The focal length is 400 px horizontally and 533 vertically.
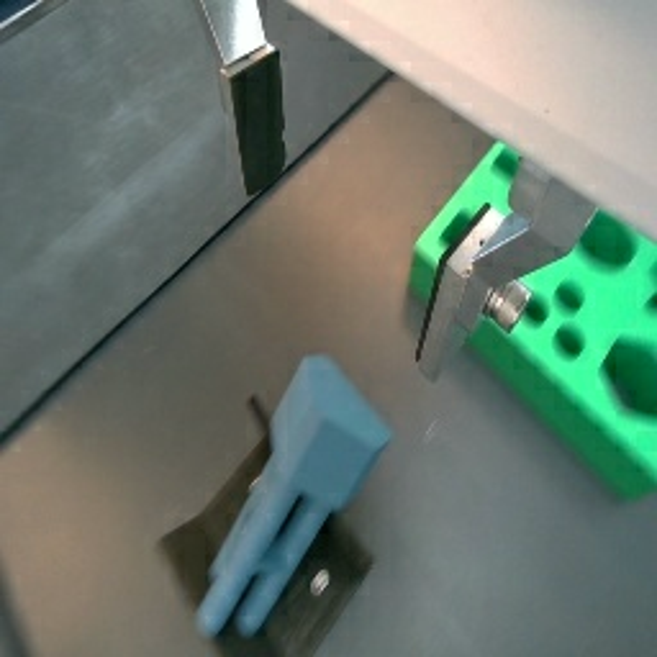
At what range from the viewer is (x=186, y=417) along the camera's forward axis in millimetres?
368

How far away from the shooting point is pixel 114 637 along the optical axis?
308 mm

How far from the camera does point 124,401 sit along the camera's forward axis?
377 mm

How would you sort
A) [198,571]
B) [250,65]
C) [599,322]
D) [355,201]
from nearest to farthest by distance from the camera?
[250,65]
[198,571]
[599,322]
[355,201]

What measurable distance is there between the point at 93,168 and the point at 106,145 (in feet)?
0.07

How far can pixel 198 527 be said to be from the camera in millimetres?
321

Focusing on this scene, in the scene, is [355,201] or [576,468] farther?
[355,201]

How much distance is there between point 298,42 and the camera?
45.6 cm

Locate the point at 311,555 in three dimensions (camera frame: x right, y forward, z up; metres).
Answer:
(-0.007, 0.315, -0.135)

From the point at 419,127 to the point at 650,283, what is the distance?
0.27 meters

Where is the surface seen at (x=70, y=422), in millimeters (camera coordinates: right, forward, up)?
(-235, 372, -66)

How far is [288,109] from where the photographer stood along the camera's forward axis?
1.495 ft

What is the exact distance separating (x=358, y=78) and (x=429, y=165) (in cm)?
12.5

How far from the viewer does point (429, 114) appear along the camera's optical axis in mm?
488

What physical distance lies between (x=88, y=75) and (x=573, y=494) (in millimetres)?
512

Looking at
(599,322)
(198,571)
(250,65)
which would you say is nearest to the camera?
(250,65)

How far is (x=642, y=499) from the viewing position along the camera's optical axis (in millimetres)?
323

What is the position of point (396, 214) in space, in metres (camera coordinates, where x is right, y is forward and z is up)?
(0.082, 0.437, 0.094)

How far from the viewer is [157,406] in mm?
373

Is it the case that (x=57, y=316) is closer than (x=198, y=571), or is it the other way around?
(x=198, y=571)

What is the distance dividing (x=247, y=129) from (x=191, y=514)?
0.890 feet

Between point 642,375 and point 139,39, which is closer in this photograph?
point 642,375

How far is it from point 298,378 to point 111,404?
224 mm
